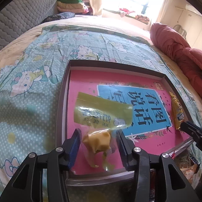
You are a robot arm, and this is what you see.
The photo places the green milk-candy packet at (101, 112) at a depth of 109 millimetres.
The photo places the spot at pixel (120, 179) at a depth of 80 millimetres.
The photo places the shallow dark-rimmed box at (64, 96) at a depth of 149 millimetres.
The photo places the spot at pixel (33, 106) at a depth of 135 millimetres.
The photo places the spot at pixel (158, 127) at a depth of 168 millimetres.
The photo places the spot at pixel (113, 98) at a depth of 190 millimetres.
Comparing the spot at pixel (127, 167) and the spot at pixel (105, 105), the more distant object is the spot at pixel (105, 105).
